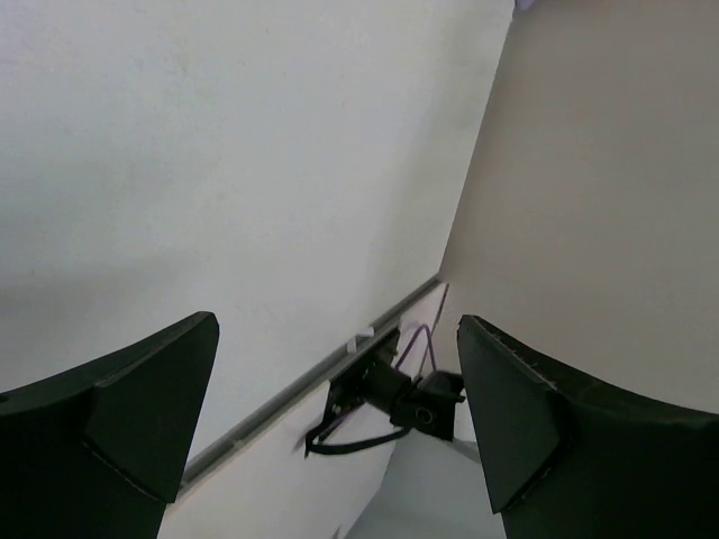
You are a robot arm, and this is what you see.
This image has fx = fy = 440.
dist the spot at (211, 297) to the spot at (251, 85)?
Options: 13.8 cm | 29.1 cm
13.8 cm
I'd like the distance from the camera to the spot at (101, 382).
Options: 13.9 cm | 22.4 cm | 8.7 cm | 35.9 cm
8.7 cm
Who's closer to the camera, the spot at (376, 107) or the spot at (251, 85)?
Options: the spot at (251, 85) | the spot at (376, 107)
the spot at (251, 85)
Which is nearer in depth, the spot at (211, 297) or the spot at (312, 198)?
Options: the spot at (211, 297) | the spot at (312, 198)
the spot at (211, 297)
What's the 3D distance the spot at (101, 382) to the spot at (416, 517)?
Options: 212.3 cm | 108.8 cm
108.8 cm
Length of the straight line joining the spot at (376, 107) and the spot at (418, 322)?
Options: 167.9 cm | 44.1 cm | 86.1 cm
44.1 cm
